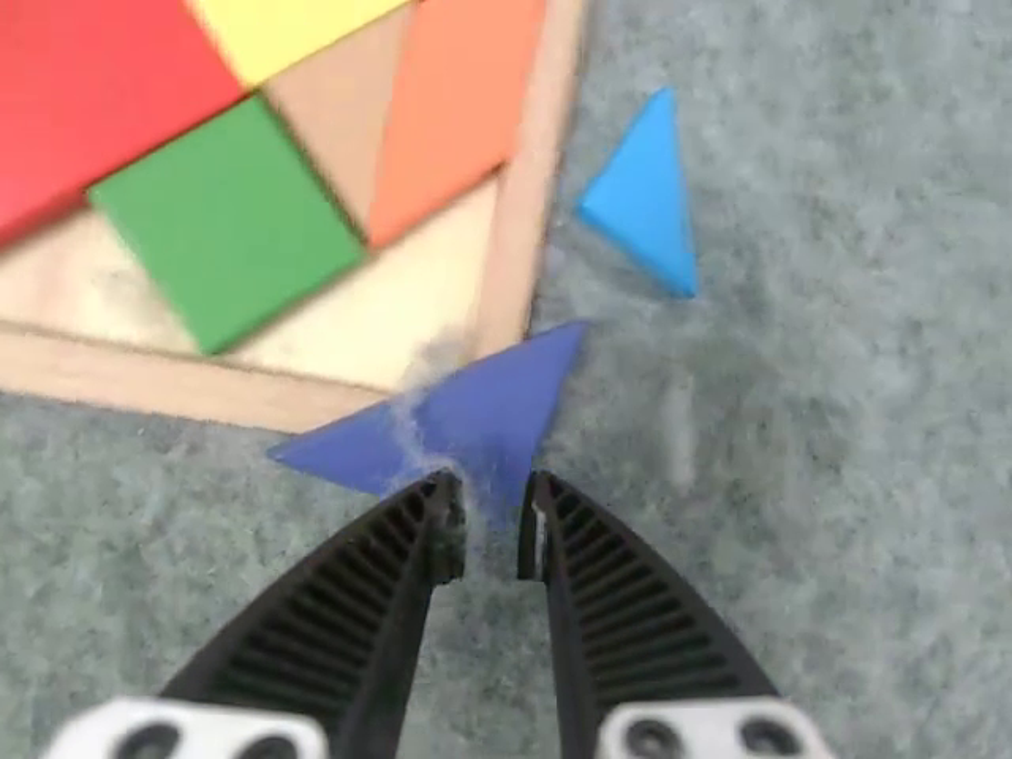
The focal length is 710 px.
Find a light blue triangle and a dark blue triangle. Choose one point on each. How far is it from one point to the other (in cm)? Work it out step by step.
Light blue triangle: at (649, 200), depth ≈ 15.8 cm
Dark blue triangle: at (457, 419), depth ≈ 14.3 cm
Offset across the image ≈ 6.3 cm
Depth offset = 15.8 - 14.3 = 1.5 cm
Total distance = √(offset across the image² + depth offset²) = √(6.3² + 1.5²) = 6.5 cm
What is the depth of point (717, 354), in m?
0.17
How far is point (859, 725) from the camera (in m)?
0.18
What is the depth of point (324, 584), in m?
0.10
